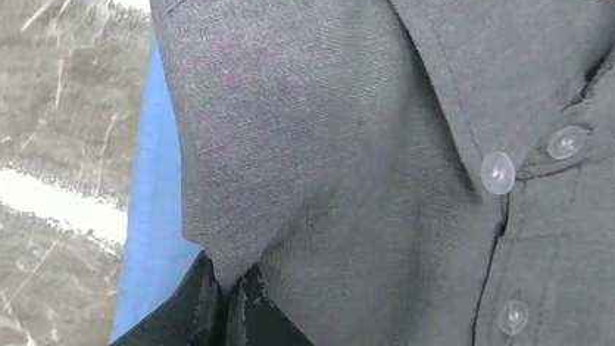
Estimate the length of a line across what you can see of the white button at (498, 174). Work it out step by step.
True size ≈ 1.2 cm
Opposite edges: (498, 152), (498, 195)
Size in pixels = 195 - 152 = 43 px
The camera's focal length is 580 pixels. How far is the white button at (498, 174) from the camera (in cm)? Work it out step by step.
Distance from the camera = focal length · true size / size in pixels = 580 · 1.2 / 43 = 16.2 cm
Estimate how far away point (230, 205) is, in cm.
12.9
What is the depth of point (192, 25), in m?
0.126
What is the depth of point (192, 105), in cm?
12.5
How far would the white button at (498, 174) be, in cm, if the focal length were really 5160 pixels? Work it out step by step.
Distance from the camera = focal length · true size / size in pixels = 5160 · 1.2 / 43 = 144.0 cm
